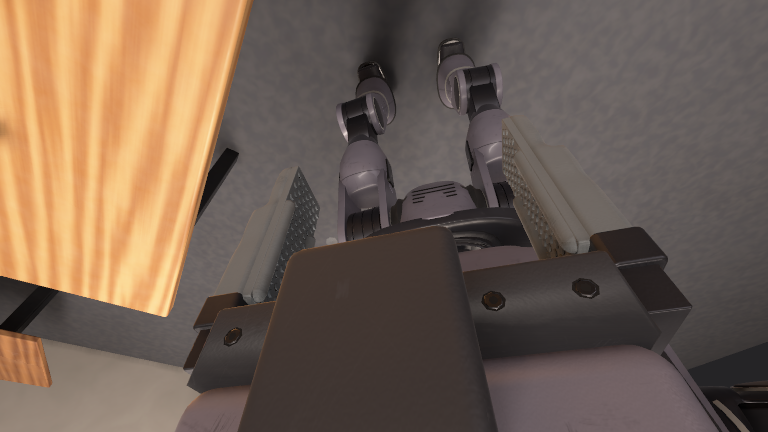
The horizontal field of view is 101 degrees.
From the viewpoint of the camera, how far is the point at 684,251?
184.3cm

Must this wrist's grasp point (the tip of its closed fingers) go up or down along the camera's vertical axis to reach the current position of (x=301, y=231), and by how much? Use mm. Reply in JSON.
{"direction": "down", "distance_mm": 30}

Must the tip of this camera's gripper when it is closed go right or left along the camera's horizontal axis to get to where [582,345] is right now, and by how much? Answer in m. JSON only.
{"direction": "right", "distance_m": 0.027}

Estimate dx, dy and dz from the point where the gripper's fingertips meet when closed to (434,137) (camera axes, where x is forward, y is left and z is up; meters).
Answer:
(1.217, -0.208, 0.313)

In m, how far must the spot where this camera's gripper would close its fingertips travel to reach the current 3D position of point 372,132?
0.69

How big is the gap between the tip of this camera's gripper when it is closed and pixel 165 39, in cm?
50.0

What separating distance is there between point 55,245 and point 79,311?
2.18 meters

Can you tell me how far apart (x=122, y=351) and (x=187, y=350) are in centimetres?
56.0

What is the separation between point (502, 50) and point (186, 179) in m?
1.09

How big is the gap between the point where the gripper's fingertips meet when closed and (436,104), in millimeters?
1214

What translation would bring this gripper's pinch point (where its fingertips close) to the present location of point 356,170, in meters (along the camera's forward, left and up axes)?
(0.535, 0.068, 0.075)

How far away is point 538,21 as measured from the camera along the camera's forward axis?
3.559 feet

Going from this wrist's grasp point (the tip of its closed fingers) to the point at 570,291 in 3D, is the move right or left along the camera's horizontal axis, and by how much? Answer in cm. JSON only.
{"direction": "right", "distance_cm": 2.9}

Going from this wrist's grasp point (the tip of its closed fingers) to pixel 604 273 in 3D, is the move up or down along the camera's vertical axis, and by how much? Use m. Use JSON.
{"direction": "down", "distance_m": 0.035}

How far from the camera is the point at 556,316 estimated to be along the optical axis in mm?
61

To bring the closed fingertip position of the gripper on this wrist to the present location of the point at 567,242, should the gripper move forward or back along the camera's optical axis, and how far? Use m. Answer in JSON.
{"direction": "back", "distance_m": 0.071}

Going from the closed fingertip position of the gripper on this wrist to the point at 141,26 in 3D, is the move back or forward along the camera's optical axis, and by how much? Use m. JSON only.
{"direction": "forward", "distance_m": 0.293}

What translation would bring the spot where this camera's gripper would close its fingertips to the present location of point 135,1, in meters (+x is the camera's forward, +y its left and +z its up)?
(0.274, 0.342, 0.265)

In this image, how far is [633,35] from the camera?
3.647 ft

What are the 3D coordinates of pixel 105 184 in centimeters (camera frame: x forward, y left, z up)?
(63.2, 55.0, 6.2)
